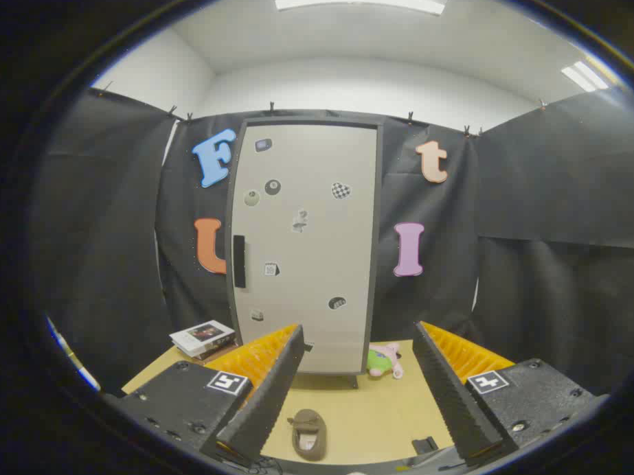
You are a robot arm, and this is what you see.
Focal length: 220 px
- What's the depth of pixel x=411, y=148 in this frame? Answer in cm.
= 107.5
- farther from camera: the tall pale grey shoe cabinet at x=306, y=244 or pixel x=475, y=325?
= pixel x=475, y=325
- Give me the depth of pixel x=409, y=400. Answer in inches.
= 18.3
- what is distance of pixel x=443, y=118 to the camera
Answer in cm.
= 104.3
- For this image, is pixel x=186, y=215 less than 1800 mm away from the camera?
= Yep.
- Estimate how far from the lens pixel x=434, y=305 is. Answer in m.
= 1.052
